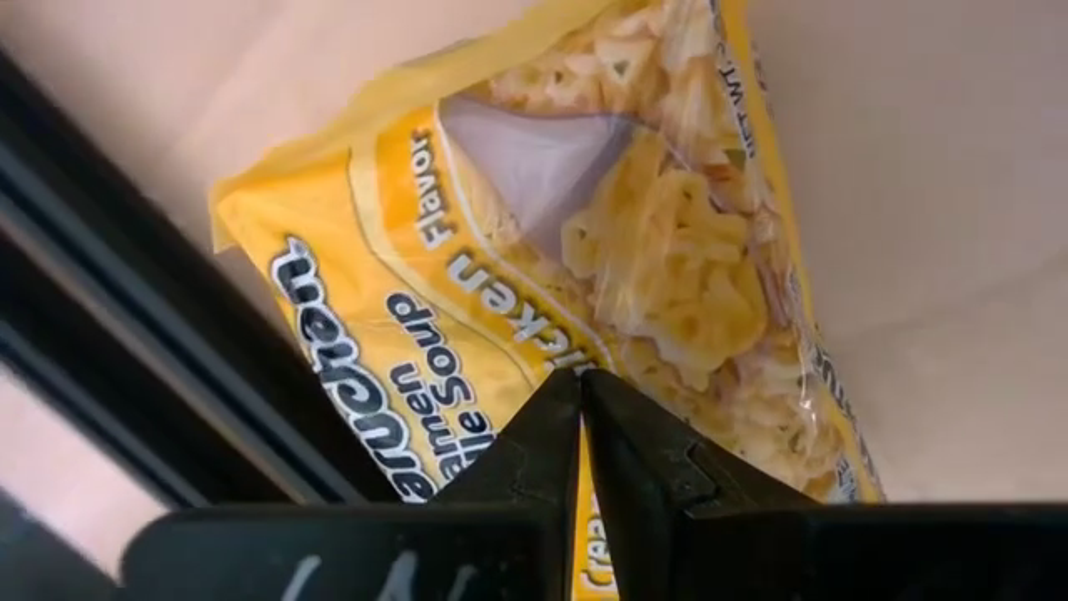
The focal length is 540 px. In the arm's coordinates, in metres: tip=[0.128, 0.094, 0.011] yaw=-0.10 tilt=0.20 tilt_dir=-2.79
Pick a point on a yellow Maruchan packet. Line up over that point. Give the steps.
Yellow Maruchan packet: at (524, 224)
Spot straight below the gripper: (598, 344)
Offset right in the image ≈ -0.012 m
Offset up in the image ≈ 0.037 m
Image right, in the arm's axes = (cos(yaw), sin(yaw)) = (cos(-0.10), sin(-0.10)) = (0.995, -0.100)
Image up, in the arm's axes = (-sin(yaw), cos(yaw)) = (0.100, 0.995)
Move = offset right × image right + offset up × image up = -0.012 × (0.995, -0.100) + 0.037 × (0.100, 0.995) = (-0.008, 0.038) m
Goal = tip + move = (0.128, 0.094) + (-0.008, 0.038) = (0.120, 0.132) m
Length of the move = √((-0.008)² + 0.038²) = 0.039 m
Lined up before moving (within 0.02 m)? 0.039 ≥ 0.02, so no
